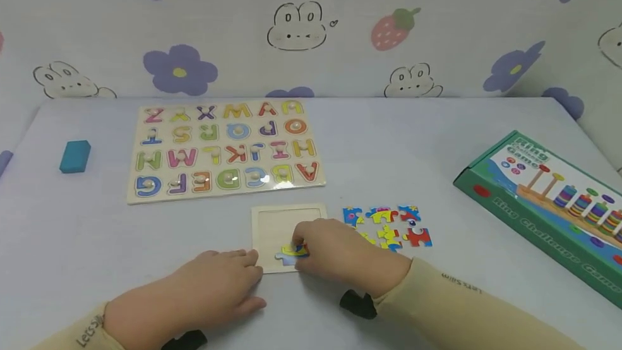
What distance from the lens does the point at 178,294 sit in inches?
11.31

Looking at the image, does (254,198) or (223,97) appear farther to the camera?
(223,97)

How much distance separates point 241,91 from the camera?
615 mm

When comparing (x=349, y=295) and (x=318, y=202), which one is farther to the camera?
(x=318, y=202)

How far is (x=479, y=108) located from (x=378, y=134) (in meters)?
0.24

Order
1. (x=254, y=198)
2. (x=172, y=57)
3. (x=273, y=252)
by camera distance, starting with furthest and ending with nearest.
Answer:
1. (x=172, y=57)
2. (x=254, y=198)
3. (x=273, y=252)

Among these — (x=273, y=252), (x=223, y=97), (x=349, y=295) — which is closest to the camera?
(x=349, y=295)

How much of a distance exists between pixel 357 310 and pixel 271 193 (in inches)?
8.57

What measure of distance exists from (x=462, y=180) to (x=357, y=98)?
0.872 ft

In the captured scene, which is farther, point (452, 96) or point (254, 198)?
point (452, 96)

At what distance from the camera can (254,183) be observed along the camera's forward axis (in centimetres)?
50.3

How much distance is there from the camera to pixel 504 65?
63.7 centimetres

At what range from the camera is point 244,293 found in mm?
340

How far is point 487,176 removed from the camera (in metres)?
0.50

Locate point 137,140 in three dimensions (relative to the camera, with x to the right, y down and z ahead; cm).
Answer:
(-29.0, -6.5, 53.8)

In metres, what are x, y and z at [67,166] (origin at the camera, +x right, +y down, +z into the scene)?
(-0.369, -0.014, 0.483)

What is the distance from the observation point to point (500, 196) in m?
0.50

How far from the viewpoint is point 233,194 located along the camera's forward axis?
49.0 cm

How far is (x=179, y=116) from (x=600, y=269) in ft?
2.21

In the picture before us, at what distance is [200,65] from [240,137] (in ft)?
0.50

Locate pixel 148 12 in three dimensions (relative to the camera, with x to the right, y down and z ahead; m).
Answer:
(-0.242, -0.268, 0.483)

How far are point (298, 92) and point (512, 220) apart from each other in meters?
0.43

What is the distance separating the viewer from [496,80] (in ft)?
2.19
